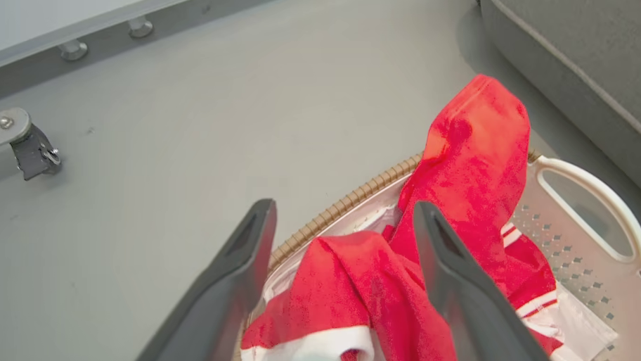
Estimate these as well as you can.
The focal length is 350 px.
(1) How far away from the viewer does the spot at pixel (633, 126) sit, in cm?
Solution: The camera is 34.9 centimeters from the spot at pixel (633, 126).
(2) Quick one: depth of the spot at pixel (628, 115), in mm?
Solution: Estimated at 352 millimeters.
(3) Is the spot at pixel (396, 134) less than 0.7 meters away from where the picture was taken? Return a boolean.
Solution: true
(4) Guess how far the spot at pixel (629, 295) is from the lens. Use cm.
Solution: About 24.9 centimeters.
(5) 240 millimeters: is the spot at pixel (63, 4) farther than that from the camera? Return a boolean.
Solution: true
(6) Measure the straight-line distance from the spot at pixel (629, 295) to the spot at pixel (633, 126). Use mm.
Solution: They're about 202 millimeters apart.
